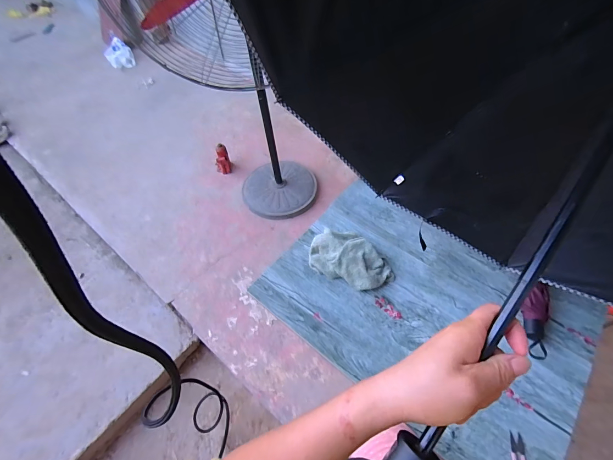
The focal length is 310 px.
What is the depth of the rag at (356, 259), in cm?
79.8
